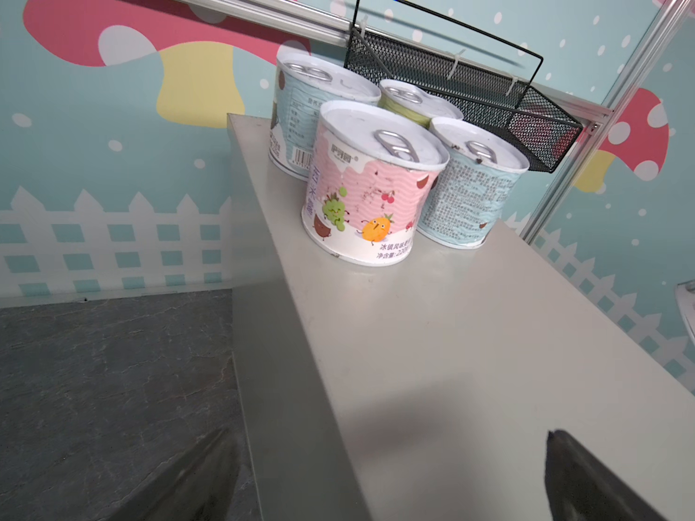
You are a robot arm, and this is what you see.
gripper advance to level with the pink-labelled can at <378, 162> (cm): 9.2
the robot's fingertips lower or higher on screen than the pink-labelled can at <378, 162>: lower
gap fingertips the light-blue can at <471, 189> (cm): 15.9
